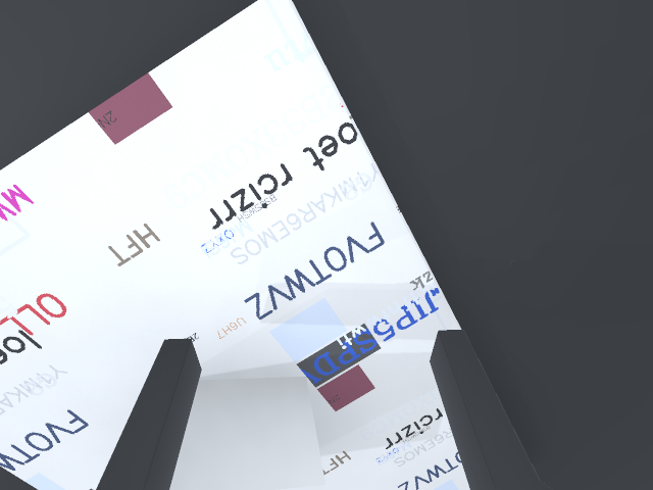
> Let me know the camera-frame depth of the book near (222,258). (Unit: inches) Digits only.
4.5
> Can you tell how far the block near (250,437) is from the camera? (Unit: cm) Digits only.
10.9
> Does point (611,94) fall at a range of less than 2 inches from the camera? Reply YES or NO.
NO.
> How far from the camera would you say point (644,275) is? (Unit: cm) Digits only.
16.4
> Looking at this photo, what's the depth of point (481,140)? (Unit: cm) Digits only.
12.8
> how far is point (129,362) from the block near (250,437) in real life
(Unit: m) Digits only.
0.049
